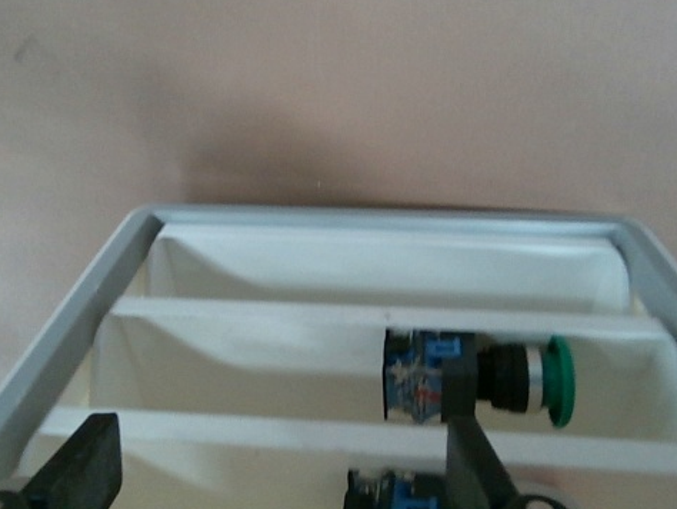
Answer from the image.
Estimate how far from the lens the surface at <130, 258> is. Around 0.286 m.
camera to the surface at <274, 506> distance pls Around 0.216 m.
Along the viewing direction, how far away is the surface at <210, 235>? Around 0.309 m.
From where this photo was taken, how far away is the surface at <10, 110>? Around 0.313 m.
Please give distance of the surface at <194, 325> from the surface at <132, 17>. Around 0.160 m.
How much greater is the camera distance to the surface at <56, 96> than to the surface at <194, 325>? Around 0.045 m.
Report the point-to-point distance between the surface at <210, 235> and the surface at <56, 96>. Around 0.118 m.
